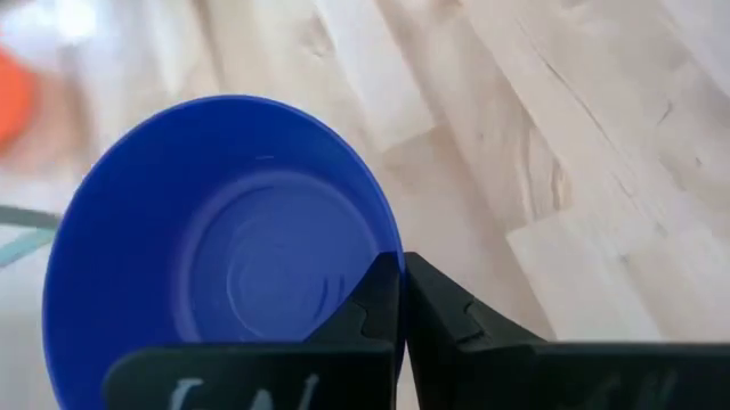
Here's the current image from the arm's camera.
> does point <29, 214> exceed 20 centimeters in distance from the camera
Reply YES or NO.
YES
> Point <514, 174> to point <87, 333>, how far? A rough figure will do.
about 21 centimeters
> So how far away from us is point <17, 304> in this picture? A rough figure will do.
about 28 centimeters
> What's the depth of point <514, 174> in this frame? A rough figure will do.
about 22 centimeters
